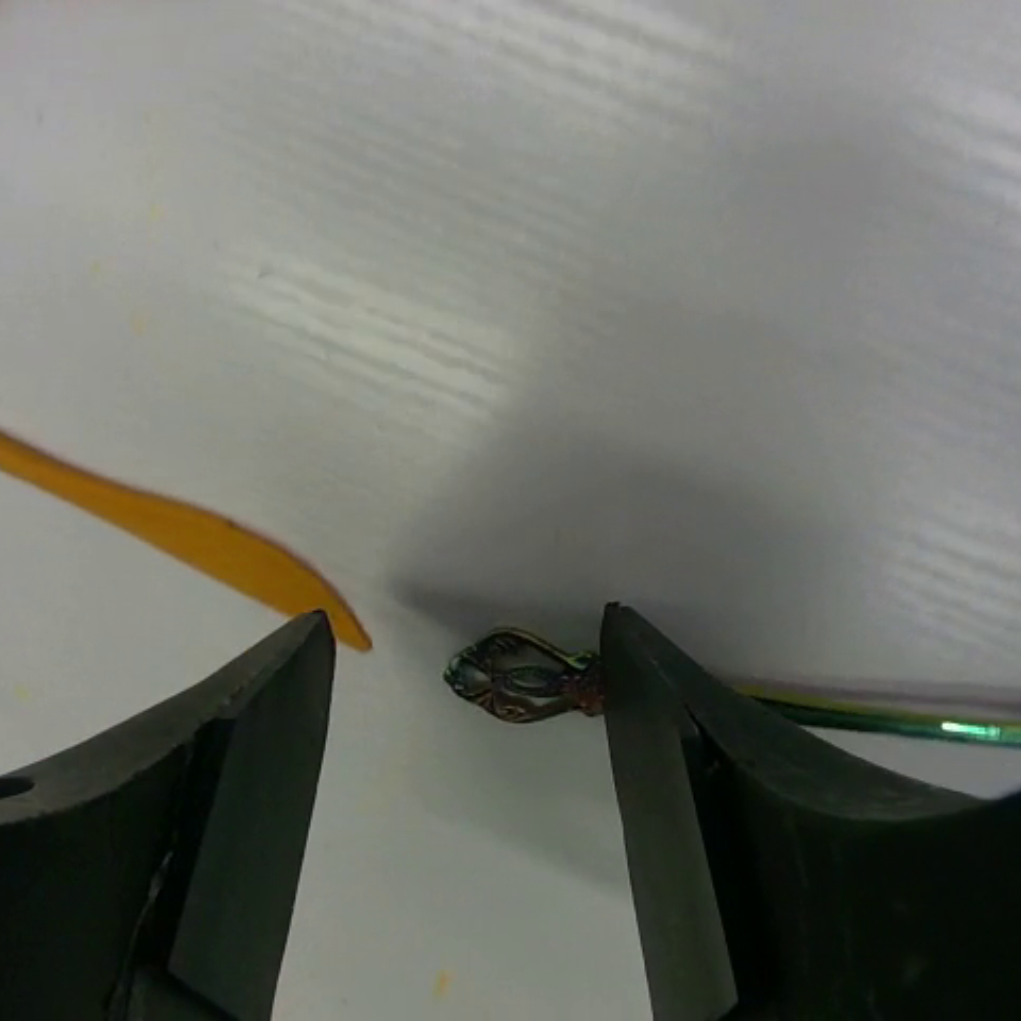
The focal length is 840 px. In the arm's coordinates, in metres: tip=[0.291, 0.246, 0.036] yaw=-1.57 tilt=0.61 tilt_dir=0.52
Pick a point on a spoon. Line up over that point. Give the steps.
Spoon: at (524, 681)
Going straight down, the gripper lands at: (485, 602)
Gap right in the image: about 0.008 m
Gap up in the image: about -0.016 m
Image right, in the arm's axes = (cos(yaw), sin(yaw)) = (cos(-1.57), sin(-1.57)) = (0.001, -1.000)
Image up, in the arm's axes = (-sin(yaw), cos(yaw)) = (1.000, 0.001)
Move = gap right * image right + gap up * image up = 0.008 * (0.001, -1.000) + (-0.016) * (1.000, 0.001) = (-0.016, -0.008) m
Goal = tip + move = (0.291, 0.246) + (-0.016, -0.008) = (0.275, 0.238) m
Distance to move = sqrt((-0.016)^2 + (-0.008)^2) = 0.018 m
Lined up already (within 0.02 m)? 0.018 < 0.02, so yes
